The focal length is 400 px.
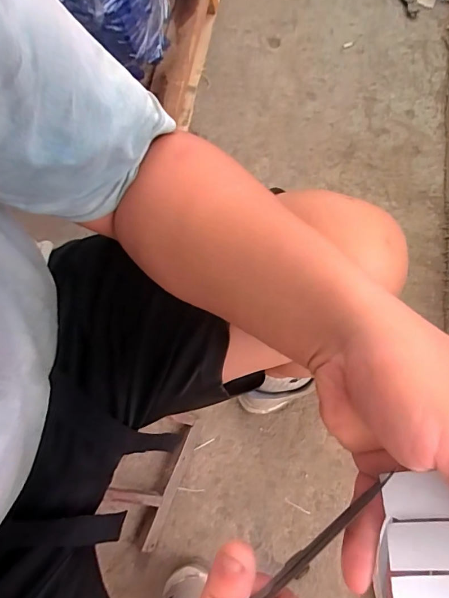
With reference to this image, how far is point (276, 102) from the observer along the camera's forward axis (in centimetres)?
110.3

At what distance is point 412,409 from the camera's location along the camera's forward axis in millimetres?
157

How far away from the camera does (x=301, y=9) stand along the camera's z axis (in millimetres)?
1245

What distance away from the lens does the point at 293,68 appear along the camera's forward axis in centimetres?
114.5

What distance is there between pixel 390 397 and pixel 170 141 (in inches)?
9.83

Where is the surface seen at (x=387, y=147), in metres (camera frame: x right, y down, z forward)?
(0.452, -0.399, 0.998)

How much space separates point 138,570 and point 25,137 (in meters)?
0.805

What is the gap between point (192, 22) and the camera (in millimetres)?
1187

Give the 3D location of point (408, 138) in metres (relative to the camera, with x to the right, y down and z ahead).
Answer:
(0.514, -0.429, 1.000)

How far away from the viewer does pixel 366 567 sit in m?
0.187

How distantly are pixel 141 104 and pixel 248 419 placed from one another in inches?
26.27

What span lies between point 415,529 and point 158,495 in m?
0.699

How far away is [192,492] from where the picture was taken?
0.811m

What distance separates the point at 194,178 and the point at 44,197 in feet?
0.314

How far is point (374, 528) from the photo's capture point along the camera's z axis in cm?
19.2

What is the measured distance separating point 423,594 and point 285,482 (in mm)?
640

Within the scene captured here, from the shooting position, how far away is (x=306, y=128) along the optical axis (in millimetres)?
1065

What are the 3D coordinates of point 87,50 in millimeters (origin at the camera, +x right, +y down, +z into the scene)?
(-75, -152, 279)
